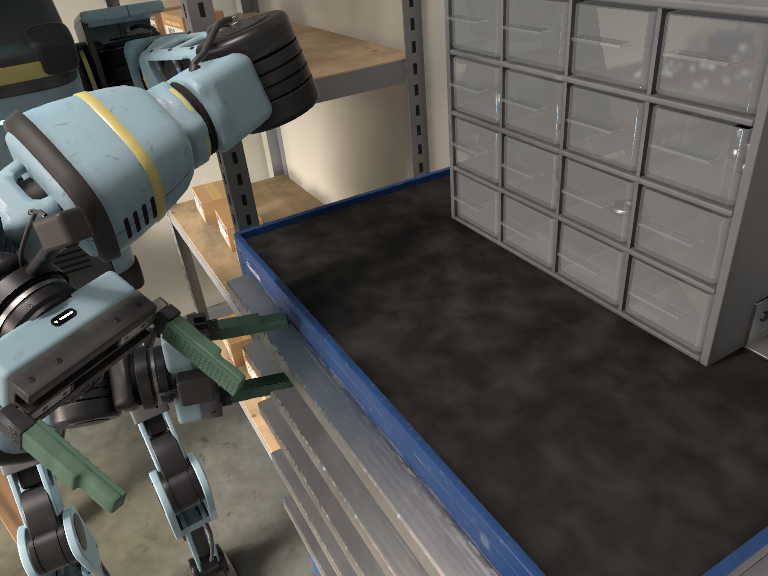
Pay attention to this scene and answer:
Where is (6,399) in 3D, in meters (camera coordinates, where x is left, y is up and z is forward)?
(0.253, -0.075, 0.420)

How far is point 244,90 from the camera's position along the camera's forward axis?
1.843ft

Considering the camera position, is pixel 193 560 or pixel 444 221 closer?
pixel 444 221

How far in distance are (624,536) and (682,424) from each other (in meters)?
0.128

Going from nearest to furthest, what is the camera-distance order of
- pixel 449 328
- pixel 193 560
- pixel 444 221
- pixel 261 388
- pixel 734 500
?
pixel 734 500
pixel 449 328
pixel 261 388
pixel 444 221
pixel 193 560

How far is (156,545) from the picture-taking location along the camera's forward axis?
5.236 ft

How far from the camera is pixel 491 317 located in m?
0.661

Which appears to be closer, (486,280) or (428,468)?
(428,468)

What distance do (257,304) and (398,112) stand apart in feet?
2.169

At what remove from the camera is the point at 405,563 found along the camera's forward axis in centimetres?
58.2

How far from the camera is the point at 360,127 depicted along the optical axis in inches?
57.84

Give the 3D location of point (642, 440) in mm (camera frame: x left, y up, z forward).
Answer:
(-206, -122, 500)

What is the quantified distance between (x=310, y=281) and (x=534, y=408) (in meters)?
0.327

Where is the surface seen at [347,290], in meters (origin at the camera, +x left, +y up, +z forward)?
(0.043, -0.003, 0.732)

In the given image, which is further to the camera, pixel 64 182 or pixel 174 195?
pixel 174 195

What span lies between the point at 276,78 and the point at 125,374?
1.097 ft

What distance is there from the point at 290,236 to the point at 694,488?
1.913 feet

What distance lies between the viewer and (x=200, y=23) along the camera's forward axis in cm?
92.9

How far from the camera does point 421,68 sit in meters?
1.146

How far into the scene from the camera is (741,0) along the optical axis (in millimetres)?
447

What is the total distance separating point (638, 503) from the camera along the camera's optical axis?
0.451 metres

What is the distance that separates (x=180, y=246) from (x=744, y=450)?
1.804 metres

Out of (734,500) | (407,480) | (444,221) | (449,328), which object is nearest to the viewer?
(734,500)
